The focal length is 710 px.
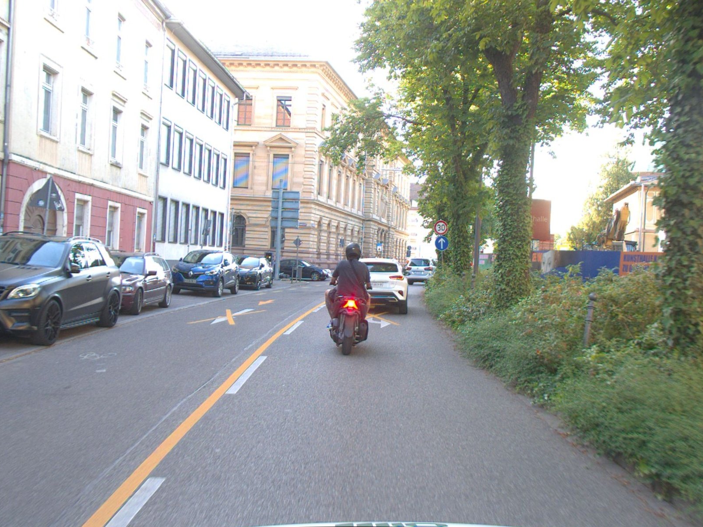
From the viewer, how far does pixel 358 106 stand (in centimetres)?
2708

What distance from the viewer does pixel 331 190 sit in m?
64.0

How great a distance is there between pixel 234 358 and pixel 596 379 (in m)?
5.36

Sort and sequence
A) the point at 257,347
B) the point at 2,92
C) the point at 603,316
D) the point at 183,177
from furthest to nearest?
1. the point at 183,177
2. the point at 2,92
3. the point at 257,347
4. the point at 603,316

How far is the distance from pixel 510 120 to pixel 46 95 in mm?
14843

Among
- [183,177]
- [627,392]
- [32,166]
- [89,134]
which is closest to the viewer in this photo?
[627,392]

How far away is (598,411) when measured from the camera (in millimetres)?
5432

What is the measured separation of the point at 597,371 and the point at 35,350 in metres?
8.24

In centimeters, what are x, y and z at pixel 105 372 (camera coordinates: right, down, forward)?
(-316, 133, 912)

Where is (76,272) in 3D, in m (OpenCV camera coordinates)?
(-4.77, 0.15, 12.32)

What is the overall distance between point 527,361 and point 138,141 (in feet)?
80.7

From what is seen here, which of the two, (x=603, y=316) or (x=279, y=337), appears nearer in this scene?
(x=603, y=316)

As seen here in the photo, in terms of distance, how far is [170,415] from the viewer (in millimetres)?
6561

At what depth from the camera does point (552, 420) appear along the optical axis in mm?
6888

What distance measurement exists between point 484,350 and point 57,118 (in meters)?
16.8

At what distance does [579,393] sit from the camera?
22.4 feet

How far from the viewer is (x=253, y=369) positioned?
9.45 metres

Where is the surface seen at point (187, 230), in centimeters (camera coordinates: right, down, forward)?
(-864, -165, 3746)

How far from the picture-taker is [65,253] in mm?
12498

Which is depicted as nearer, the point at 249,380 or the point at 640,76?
the point at 640,76

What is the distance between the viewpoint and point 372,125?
27225mm

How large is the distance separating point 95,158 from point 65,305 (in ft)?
47.4

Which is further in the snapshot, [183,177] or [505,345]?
[183,177]
